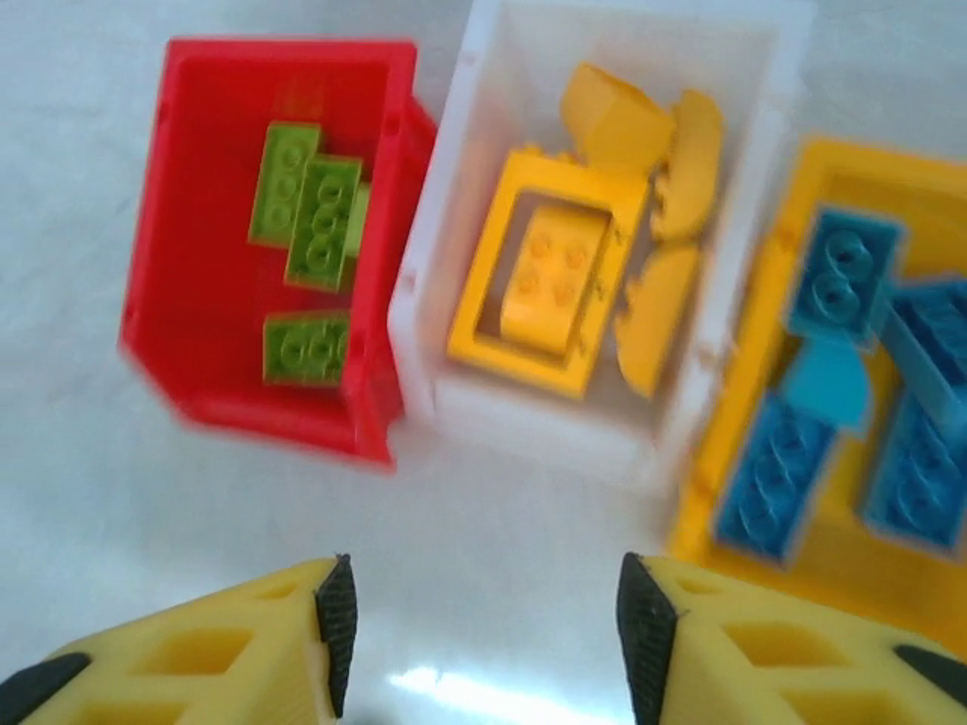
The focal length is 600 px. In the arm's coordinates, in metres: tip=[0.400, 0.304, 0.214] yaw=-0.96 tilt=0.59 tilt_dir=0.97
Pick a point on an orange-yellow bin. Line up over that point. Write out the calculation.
Orange-yellow bin: at (710, 453)
Spot straight below the gripper: (580, 471)
Error right in the picture ≈ 0.050 m
Error up in the picture ≈ 0.014 m
Picture right, in the arm's axes = (cos(yaw), sin(yaw)) = (cos(-0.96), sin(-0.96)) = (0.574, -0.819)
Picture up, in the arm's axes = (-sin(yaw), cos(yaw)) = (0.819, 0.574)
Move = error right * picture right + error up * picture up = 0.050 * (0.574, -0.819) + 0.014 * (0.819, 0.574) = (0.040, -0.033) m
Goal = tip + move = (0.400, 0.304) + (0.040, -0.033) = (0.440, 0.271) m
Distance to move = sqrt(0.040^2 + (-0.033)^2) = 0.052 m
Lined up before the move (within 0.02 m)? 0.052 >= 0.02, so no
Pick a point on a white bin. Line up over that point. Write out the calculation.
White bin: at (544, 431)
Spot straight below the gripper: (580, 471)
Error right in the picture ≈ -0.011 m
Error up in the picture ≈ 0.021 m
Picture right, in the arm's axes = (cos(yaw), sin(yaw)) = (cos(-0.96), sin(-0.96)) = (0.574, -0.819)
Picture up, in the arm's axes = (-sin(yaw), cos(yaw)) = (0.819, 0.574)
Move = error right * picture right + error up * picture up = -0.011 * (0.574, -0.819) + 0.021 * (0.819, 0.574) = (0.011, 0.021) m
Goal = tip + move = (0.400, 0.304) + (0.011, 0.021) = (0.411, 0.325) m
Distance to move = sqrt(0.011^2 + 0.021^2) = 0.024 m
Lined up before the move (within 0.02 m)? 0.024 >= 0.02, so no
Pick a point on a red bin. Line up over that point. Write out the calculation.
Red bin: at (287, 58)
Spot straight below the gripper: (580, 471)
Error right in the picture ≈ -0.109 m
Error up in the picture ≈ 0.179 m
Picture right, in the arm's axes = (cos(yaw), sin(yaw)) = (cos(-0.96), sin(-0.96)) = (0.574, -0.819)
Picture up, in the arm's axes = (-sin(yaw), cos(yaw)) = (0.819, 0.574)
Move = error right * picture right + error up * picture up = -0.109 * (0.574, -0.819) + 0.179 * (0.819, 0.574) = (0.084, 0.192) m
Goal = tip + move = (0.400, 0.304) + (0.084, 0.192) = (0.484, 0.496) m
Distance to move = sqrt(0.084^2 + 0.192^2) = 0.210 m
Lined up before the move (within 0.02 m)? 0.210 >= 0.02, so no
